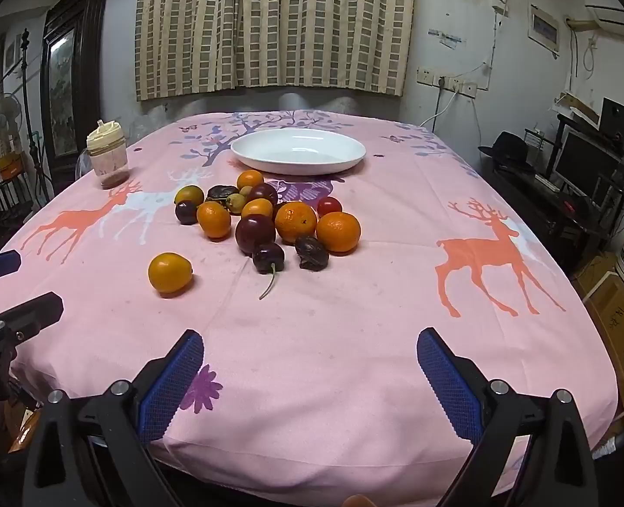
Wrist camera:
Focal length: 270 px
farthest of the surface at (264, 445) and the surface at (252, 162): surface at (252, 162)
depth of the surface at (384, 319) (centimetres): 20.3
the surface at (283, 148) camera distance (centimetres): 53.1
farther from viewpoint the surface at (325, 159) vs the surface at (494, 152): surface at (494, 152)
